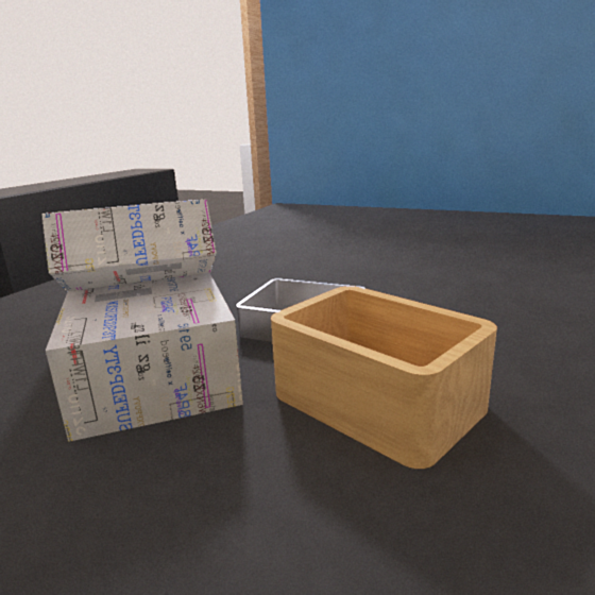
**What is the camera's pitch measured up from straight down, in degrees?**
69°.

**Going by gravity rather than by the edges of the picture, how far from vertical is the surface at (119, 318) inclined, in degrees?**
90°.

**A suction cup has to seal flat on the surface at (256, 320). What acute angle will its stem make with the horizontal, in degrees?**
0°.

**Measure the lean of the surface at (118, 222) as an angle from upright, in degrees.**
31°.

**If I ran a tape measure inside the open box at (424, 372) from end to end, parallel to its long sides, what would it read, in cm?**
10 cm.

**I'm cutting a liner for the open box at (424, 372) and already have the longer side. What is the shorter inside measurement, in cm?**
7 cm.

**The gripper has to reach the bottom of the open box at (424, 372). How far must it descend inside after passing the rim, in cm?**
5 cm.

